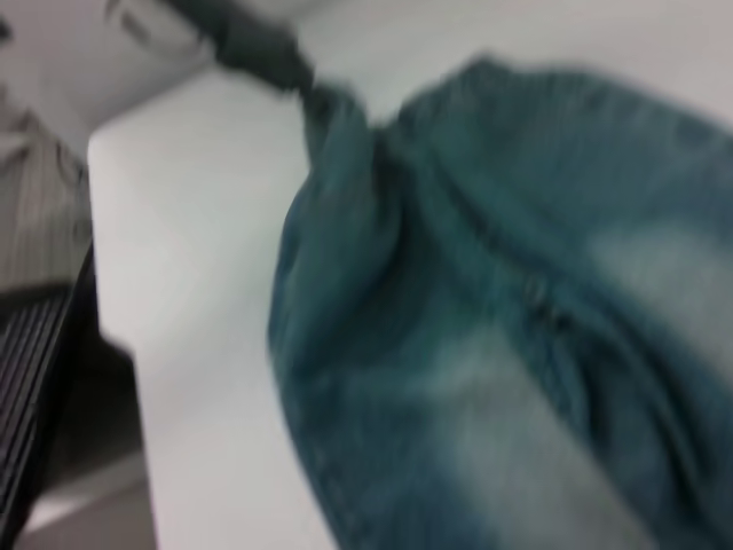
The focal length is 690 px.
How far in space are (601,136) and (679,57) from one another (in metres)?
0.101

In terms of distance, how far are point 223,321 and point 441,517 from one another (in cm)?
24.0

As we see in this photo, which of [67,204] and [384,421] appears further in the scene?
[67,204]

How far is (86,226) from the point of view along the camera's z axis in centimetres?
217.0

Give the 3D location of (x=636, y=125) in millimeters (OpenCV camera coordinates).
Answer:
(178, -103, 475)

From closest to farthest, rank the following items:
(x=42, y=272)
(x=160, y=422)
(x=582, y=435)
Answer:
(x=582, y=435), (x=160, y=422), (x=42, y=272)

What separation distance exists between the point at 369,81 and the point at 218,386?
348 millimetres

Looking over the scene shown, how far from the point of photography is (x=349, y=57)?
28.54 inches

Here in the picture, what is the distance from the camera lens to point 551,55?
1.914 feet

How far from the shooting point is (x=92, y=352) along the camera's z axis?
830mm

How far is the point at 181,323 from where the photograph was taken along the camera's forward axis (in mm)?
530

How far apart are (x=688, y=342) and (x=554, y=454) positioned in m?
0.088

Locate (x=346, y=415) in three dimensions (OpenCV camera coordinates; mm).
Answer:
(-16, 81, 403)

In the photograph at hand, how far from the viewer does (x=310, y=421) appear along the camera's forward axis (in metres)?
0.409

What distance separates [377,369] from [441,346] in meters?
0.041

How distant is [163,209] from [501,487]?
442 millimetres

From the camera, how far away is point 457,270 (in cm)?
44.8

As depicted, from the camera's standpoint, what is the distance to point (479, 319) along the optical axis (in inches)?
16.39

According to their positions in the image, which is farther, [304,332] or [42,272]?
[42,272]

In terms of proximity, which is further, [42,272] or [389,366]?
[42,272]

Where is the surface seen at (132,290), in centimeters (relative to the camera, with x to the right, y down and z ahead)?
(-20.3, 1.2, 58.4)

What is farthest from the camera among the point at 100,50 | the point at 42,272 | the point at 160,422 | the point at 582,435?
the point at 42,272

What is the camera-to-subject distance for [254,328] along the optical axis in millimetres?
495
